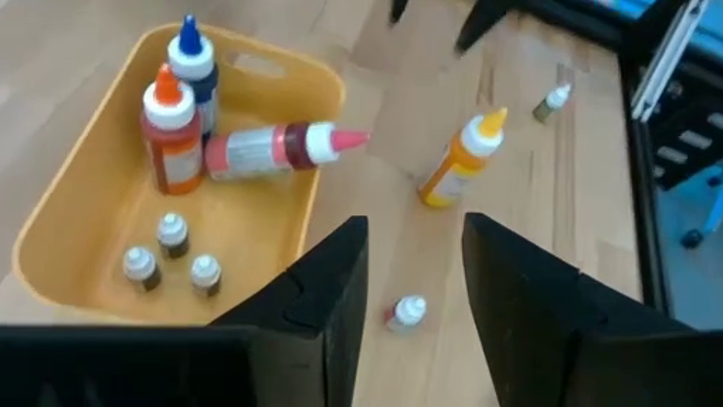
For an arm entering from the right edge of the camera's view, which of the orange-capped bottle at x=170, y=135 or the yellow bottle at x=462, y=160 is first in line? the yellow bottle
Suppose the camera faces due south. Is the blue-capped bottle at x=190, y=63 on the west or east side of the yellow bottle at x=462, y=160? east
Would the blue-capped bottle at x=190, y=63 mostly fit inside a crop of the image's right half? no
